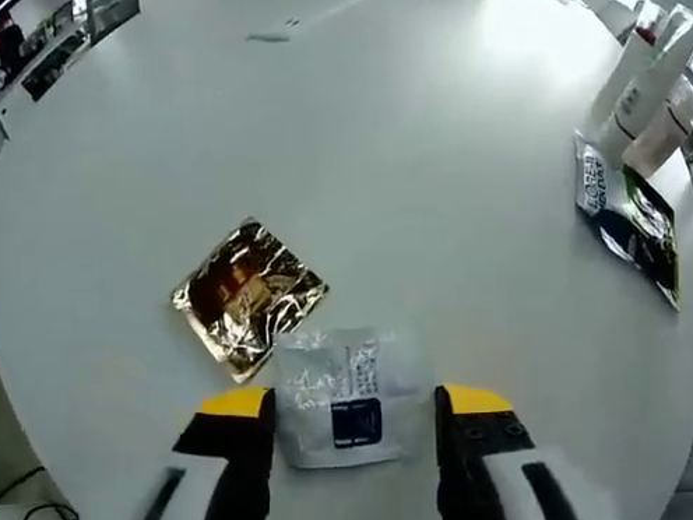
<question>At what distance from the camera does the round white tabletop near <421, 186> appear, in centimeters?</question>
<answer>16.2</answer>
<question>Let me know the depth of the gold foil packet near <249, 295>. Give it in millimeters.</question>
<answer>138</answer>
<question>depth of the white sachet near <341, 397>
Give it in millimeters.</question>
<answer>121</answer>
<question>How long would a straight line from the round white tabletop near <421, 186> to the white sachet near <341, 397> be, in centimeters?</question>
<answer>12.0</answer>
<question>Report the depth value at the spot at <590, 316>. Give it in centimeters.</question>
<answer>13.1</answer>
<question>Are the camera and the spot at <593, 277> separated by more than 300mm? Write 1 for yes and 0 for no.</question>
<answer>0</answer>
